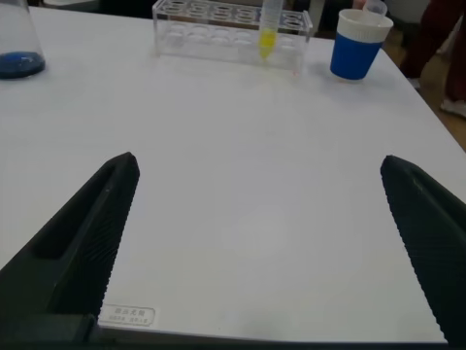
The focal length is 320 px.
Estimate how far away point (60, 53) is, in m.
0.484
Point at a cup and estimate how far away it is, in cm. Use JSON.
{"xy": [360, 35], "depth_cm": 43.9}
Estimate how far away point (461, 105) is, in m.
1.888
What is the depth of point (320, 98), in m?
0.452
